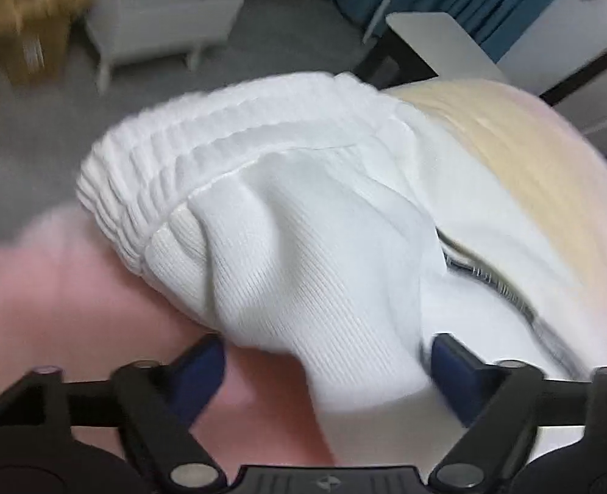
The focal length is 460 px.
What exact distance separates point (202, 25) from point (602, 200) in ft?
3.44

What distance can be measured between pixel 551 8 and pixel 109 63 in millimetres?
1605

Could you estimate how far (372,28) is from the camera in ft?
6.03

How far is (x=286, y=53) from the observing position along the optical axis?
1.58 metres

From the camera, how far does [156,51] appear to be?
1.07 meters

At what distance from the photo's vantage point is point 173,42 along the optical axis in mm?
1089

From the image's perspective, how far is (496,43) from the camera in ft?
5.18

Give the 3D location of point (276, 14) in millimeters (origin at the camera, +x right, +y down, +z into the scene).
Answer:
(-120, -948, 1697)

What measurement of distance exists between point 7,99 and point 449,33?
1287mm

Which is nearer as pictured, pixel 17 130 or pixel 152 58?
pixel 17 130

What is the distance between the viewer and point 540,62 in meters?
1.56

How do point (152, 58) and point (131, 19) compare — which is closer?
point (131, 19)

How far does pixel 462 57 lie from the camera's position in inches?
45.91

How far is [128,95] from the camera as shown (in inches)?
45.90

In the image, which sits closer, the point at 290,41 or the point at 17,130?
the point at 17,130

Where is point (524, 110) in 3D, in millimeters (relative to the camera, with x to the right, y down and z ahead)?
(275, -170, 503)

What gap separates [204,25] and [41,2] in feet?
1.49
